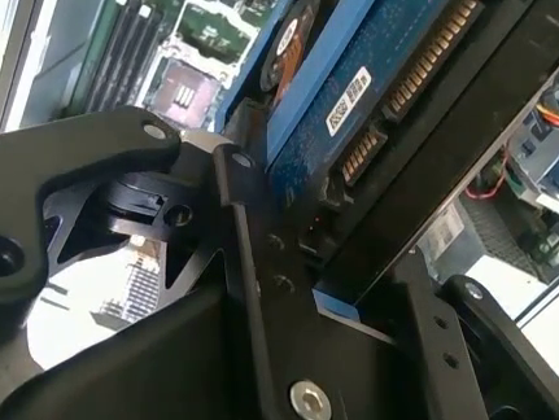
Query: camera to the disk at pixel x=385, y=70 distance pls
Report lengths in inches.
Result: 3.8
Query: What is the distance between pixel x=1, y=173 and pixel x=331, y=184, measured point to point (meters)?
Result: 0.060
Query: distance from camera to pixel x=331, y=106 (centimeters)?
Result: 11.4
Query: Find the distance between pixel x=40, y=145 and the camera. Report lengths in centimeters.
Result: 8.6
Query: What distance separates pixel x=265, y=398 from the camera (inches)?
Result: 2.6
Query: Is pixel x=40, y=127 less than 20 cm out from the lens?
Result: Yes
